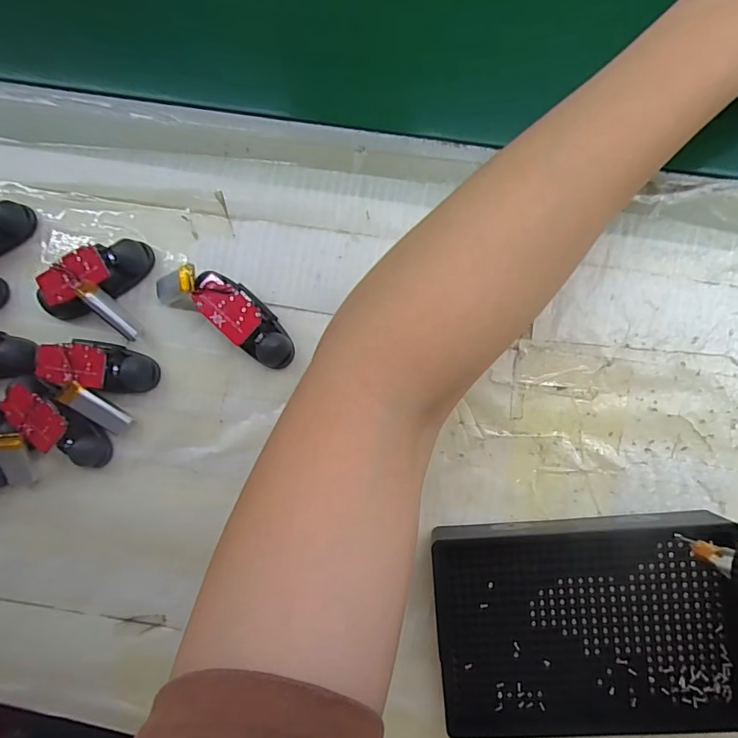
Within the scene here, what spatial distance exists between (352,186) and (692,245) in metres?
0.18

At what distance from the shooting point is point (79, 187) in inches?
11.38

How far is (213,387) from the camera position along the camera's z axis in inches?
10.67

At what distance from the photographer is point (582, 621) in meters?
0.21

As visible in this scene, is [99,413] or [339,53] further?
[339,53]

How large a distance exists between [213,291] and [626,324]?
209mm

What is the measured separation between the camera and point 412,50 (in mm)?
1235

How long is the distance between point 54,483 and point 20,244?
13.5 cm

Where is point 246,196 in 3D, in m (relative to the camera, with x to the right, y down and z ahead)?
(-0.064, -0.092, 0.279)

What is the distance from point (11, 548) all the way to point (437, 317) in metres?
0.29

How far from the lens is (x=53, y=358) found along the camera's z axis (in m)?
0.27

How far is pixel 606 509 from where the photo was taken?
227 millimetres

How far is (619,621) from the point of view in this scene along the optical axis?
8.04 inches

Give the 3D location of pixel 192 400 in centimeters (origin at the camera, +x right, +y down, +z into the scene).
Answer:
(-9.6, 1.9, 27.4)

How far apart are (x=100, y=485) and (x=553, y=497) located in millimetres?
247

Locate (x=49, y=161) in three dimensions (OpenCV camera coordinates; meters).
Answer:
(-0.173, -0.112, 0.294)

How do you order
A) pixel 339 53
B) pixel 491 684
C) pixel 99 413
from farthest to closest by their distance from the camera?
pixel 339 53
pixel 99 413
pixel 491 684

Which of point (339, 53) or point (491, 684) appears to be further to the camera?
point (339, 53)

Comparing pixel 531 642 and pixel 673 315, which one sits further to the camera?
pixel 673 315

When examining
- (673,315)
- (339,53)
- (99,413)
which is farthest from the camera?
(339,53)

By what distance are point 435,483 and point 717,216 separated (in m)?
0.20

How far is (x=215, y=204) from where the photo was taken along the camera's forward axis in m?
0.28

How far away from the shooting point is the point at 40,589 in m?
0.28
